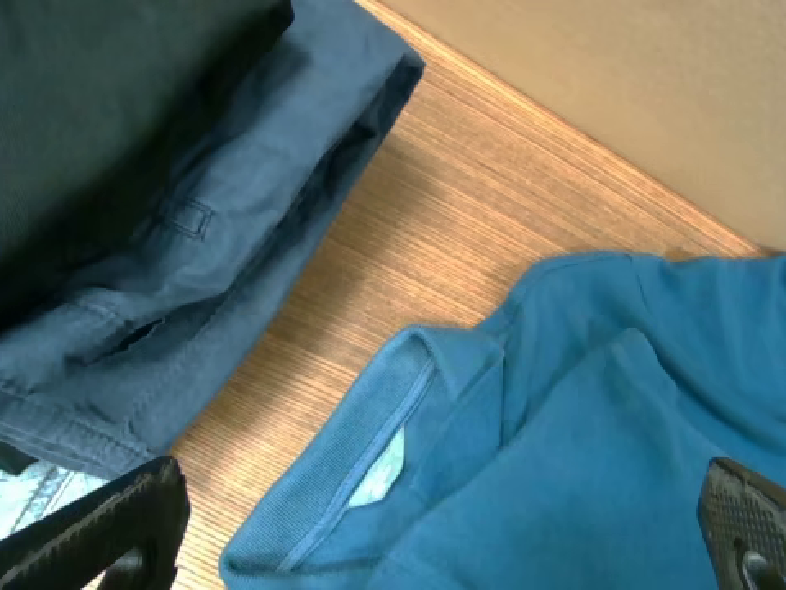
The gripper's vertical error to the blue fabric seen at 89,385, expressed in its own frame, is 49 millimetres down.
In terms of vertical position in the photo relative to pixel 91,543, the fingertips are further up.
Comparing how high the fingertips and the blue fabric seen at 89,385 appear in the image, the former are lower.
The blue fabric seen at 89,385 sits 175 millimetres from the gripper's fingertips.
